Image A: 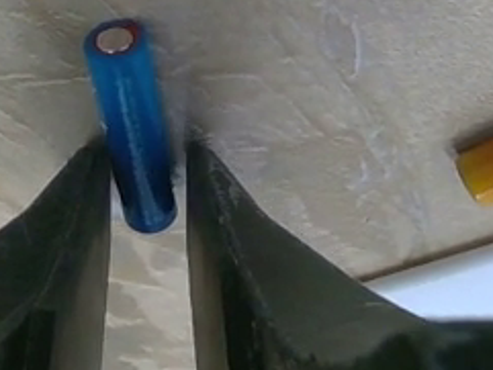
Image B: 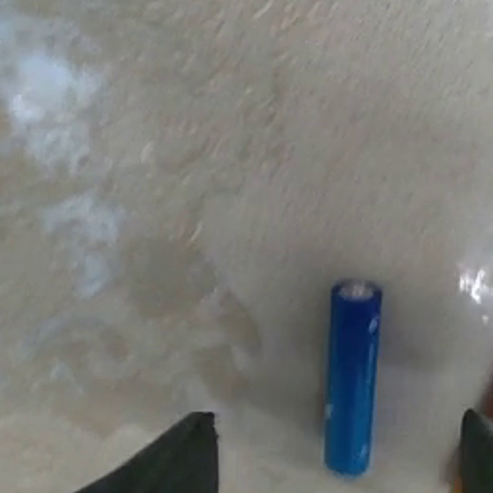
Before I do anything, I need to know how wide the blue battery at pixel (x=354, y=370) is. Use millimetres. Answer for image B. 10 mm
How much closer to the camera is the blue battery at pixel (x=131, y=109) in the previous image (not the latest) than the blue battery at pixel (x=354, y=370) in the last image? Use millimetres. 26 mm
